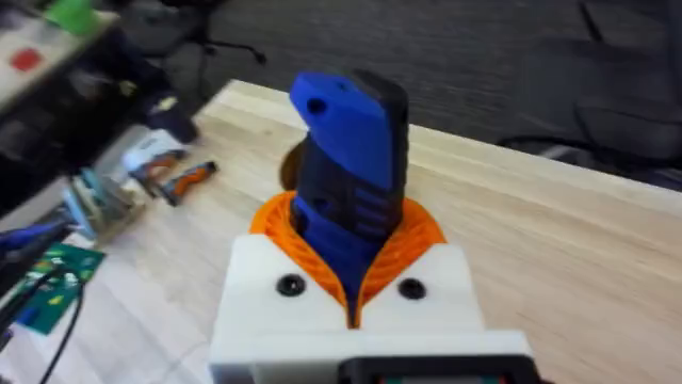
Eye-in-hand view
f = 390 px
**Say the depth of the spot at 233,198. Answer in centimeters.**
74.8 cm

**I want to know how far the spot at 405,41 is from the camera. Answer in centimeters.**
260.5 cm

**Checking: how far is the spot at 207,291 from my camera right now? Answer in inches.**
24.7 in

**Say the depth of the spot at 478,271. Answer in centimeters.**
52.2 cm

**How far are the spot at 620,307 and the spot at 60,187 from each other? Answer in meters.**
1.206 m

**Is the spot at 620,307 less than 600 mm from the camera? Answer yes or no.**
Yes

